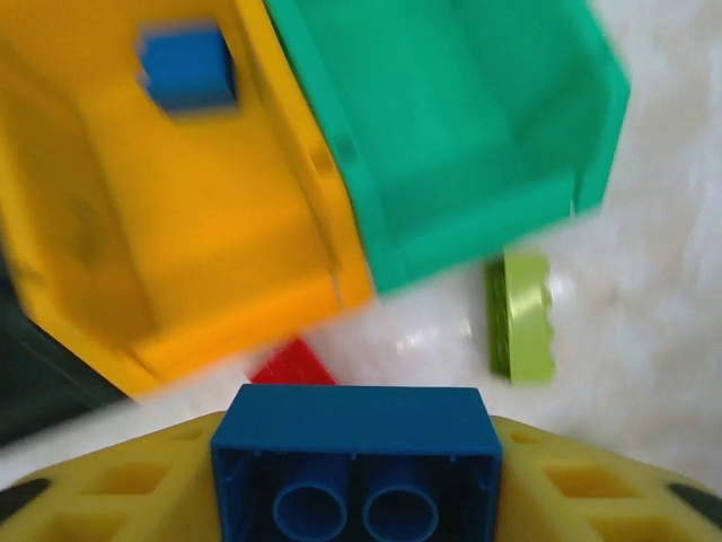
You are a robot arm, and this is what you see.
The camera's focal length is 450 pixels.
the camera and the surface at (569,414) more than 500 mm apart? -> nope
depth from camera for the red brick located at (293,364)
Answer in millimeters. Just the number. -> 214
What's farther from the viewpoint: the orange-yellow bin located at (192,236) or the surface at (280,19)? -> orange-yellow bin located at (192,236)
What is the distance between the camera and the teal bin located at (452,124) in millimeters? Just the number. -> 249
